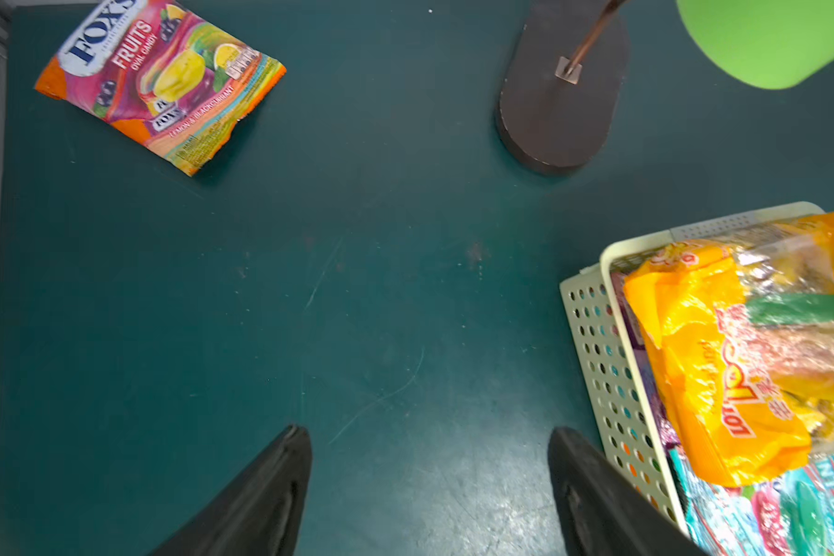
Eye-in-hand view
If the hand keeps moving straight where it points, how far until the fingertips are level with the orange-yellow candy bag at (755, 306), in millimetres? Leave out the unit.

105

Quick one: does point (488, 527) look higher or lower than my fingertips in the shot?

Lower

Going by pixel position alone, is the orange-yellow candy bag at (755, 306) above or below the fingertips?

Above

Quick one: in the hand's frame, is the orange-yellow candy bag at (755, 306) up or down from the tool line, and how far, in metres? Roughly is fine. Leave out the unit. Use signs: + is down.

0.02

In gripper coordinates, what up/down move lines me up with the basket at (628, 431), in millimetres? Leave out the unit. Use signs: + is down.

122

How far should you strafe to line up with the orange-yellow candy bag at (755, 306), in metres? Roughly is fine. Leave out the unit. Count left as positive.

-0.21

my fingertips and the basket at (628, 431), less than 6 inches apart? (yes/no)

No

